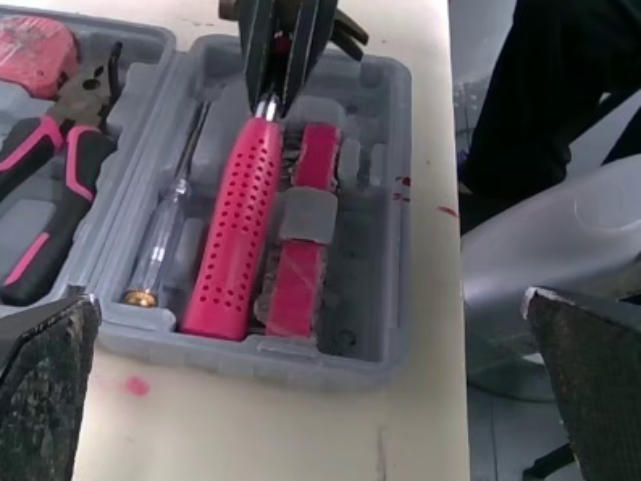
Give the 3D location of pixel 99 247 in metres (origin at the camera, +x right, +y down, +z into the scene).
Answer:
(-0.085, 0.003, 0.236)

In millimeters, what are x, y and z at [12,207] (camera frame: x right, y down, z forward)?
(-126, -14, 248)

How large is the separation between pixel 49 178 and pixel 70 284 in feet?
0.210

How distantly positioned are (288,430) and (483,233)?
1.009 feet

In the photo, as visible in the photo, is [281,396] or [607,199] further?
[607,199]

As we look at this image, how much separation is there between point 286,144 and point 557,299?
21.4 centimetres

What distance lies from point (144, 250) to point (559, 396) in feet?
0.588

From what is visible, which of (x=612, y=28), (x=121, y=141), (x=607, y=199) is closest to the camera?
(x=121, y=141)

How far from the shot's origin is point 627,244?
1.224 feet

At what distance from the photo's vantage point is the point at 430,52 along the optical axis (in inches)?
15.23

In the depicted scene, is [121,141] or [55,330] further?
[121,141]

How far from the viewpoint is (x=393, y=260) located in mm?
254

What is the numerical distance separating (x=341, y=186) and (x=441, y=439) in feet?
0.378

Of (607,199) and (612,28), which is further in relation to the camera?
(612,28)

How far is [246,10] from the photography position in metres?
0.266

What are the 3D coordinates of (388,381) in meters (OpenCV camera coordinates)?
(0.024, 0.052, 0.235)

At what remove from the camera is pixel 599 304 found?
92mm

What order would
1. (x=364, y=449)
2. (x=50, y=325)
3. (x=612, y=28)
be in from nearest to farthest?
1. (x=50, y=325)
2. (x=364, y=449)
3. (x=612, y=28)

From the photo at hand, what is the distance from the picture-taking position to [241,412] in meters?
0.218

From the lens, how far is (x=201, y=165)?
0.278 m

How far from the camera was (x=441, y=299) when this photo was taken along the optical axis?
10.40 inches

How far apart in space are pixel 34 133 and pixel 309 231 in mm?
130

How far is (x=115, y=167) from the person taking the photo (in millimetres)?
262
